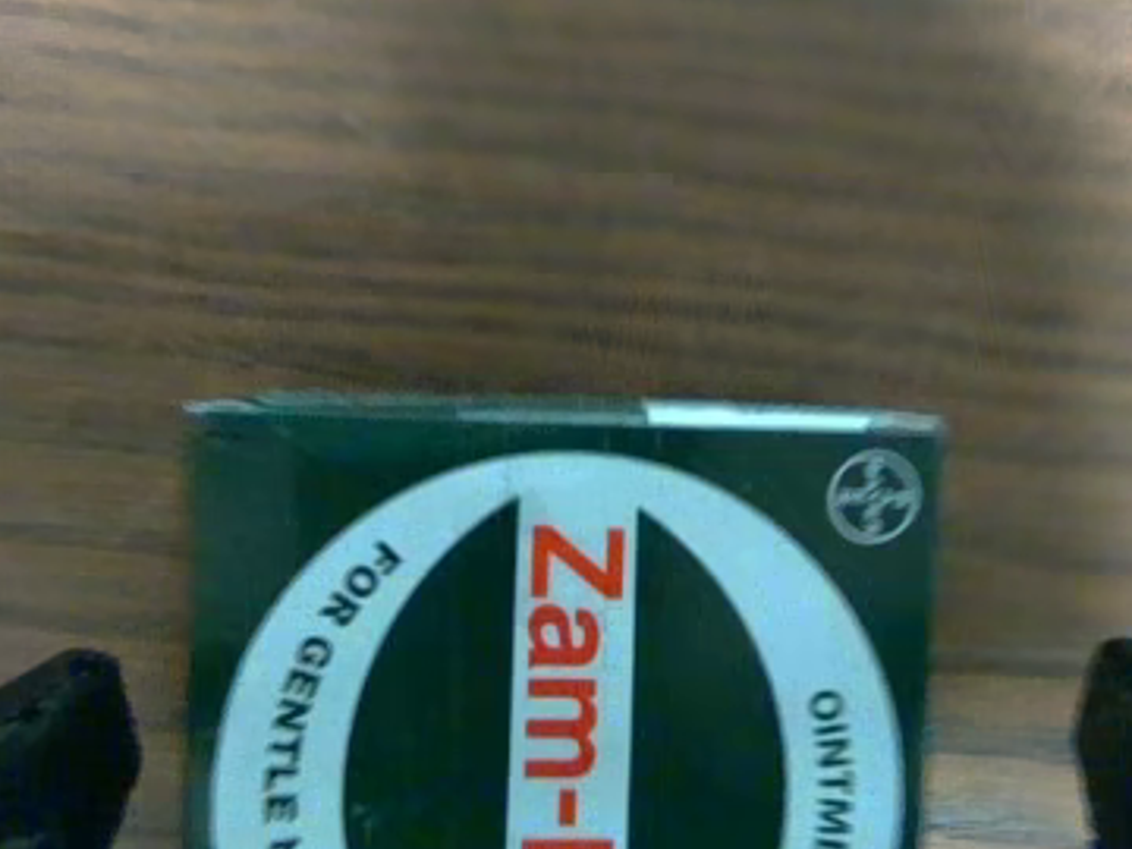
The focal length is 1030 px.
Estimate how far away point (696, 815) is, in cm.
8.3
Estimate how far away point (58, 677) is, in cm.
8.6
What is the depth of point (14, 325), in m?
0.108
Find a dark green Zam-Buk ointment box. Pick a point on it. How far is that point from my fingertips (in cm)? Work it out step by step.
Where the fingertips would meet: at (569, 700), depth ~ 9.5 cm
Dark green Zam-Buk ointment box: at (561, 680), depth ~ 8.2 cm
Ahead = object depth - fingertip depth = 8.2 - 9.5 = -1.3 cm
Right of the fingertips ~ -0.1 cm
Down from the fingertips ~ -0.6 cm
Straight-line distance = sqrt(ahead**2 + right**2 + down**2) = sqrt((-1.3)**2 + (-0.1)**2 + (-0.6)**2) = 1.4 cm
